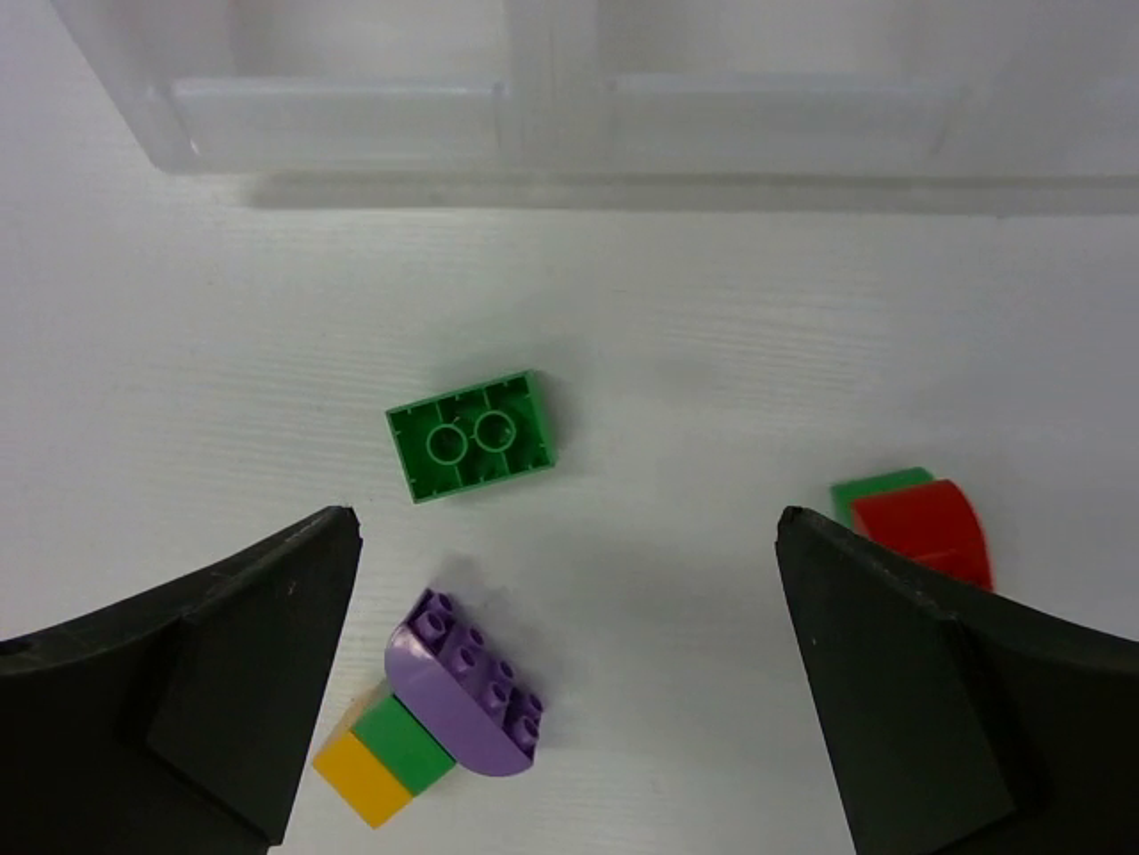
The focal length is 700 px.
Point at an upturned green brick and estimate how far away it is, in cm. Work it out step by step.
Position in the image: (472, 433)
Edges: (460, 390), (486, 483)
Size in the image = √((486 − 460)² + (483 − 390)²) = 97 px
Real size ≈ 3.1 cm
Distance = focal length × real size ÷ size in the image = 700 × 3.1 ÷ 97 = 22.4 cm
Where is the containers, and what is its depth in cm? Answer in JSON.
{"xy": [552, 125], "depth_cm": 19.0}
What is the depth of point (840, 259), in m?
0.228
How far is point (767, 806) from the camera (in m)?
0.256
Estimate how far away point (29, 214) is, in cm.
24.1
